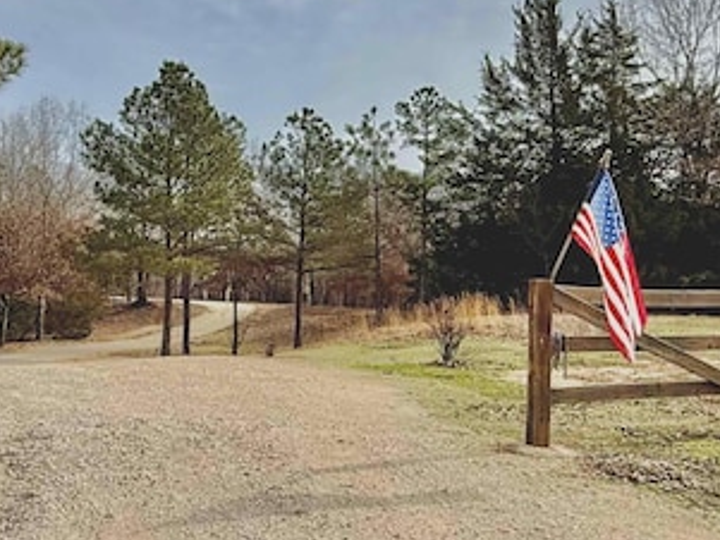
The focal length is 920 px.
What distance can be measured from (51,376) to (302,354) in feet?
27.1

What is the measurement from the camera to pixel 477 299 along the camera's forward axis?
82.9ft

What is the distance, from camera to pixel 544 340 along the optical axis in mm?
7112

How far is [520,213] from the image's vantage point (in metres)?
29.8

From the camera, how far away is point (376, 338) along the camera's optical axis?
21.4 meters

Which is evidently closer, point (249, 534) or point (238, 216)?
point (249, 534)

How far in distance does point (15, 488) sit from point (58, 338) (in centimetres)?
3038

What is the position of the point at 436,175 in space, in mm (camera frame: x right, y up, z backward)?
(2694, 3418, -33382)

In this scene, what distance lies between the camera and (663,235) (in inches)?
1097

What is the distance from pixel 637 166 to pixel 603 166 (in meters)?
24.0

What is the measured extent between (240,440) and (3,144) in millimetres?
36913

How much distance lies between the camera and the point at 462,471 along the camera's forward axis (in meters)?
6.48

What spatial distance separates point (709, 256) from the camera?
28245 mm

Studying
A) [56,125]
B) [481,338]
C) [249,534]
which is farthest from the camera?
[56,125]

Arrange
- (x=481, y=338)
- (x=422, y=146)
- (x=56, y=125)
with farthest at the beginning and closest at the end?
1. (x=56, y=125)
2. (x=422, y=146)
3. (x=481, y=338)

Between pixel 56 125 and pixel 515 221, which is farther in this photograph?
pixel 56 125

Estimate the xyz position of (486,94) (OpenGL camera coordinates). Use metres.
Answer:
(4.35, 6.13, -32.35)

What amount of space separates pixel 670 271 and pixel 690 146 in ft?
15.4

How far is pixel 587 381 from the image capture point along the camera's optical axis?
40.1 ft

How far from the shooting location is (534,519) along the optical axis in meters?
5.33

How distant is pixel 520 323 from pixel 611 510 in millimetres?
15311

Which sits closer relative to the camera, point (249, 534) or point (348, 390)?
point (249, 534)

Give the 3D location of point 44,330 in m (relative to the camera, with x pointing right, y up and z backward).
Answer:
(-11.83, -2.29, -33.51)
